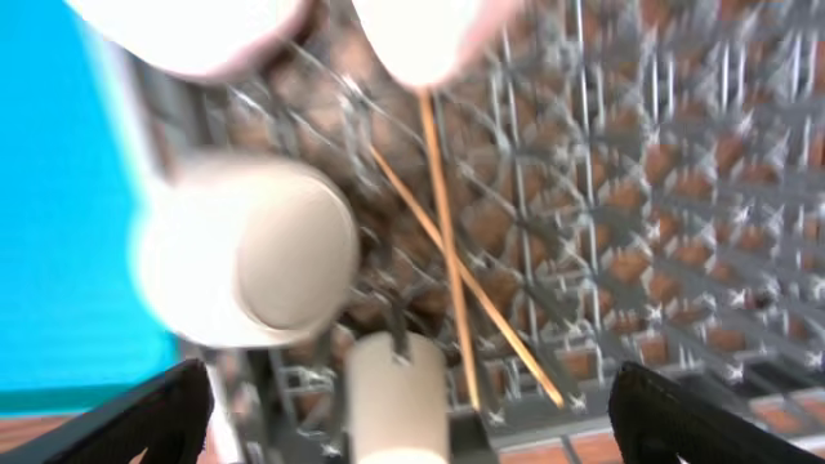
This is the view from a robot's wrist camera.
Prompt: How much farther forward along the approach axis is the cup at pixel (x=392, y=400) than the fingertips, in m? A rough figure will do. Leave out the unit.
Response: 0.12

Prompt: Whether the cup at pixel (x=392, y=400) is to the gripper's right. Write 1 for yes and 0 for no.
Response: 0

